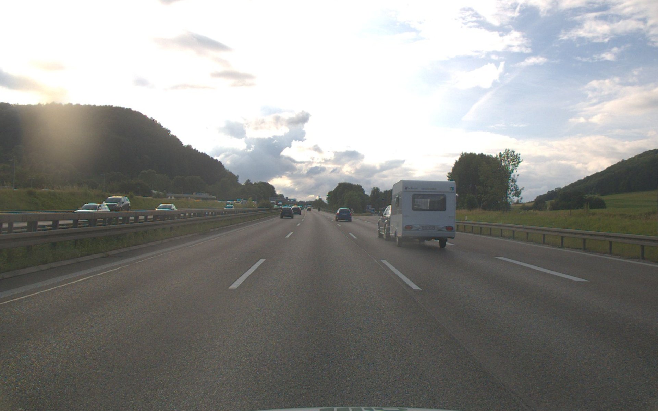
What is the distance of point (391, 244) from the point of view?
2321 centimetres

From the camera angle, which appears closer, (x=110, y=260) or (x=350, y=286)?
(x=350, y=286)

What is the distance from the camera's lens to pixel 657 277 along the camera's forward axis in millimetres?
12729

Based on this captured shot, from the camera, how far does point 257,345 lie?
6158 mm

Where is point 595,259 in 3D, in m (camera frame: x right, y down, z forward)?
(8.13, 1.71, 17.22)

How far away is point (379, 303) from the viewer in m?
8.92

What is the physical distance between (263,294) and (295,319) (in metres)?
2.15

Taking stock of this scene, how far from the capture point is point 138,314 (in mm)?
7845

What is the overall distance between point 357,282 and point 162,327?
5.27 meters

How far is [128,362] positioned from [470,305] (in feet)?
17.1

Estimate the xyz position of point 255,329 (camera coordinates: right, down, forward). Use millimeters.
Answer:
(-984, 1525, 6935)

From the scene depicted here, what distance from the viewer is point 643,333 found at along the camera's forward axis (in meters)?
6.98

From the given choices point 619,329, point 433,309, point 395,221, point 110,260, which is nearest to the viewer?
point 619,329

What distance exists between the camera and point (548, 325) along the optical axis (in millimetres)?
7305

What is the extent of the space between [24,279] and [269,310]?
20.3 ft

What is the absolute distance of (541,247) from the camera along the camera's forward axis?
2240 cm

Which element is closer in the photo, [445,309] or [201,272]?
[445,309]

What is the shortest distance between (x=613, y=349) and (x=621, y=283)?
627 centimetres

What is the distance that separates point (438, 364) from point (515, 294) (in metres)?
5.05

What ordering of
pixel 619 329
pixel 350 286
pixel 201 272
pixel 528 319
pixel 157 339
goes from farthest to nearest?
1. pixel 201 272
2. pixel 350 286
3. pixel 528 319
4. pixel 619 329
5. pixel 157 339

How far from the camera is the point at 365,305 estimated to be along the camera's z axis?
8871mm

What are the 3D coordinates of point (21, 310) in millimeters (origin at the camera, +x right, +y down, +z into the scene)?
(-4607, 1513, 8136)

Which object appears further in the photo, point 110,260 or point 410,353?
point 110,260
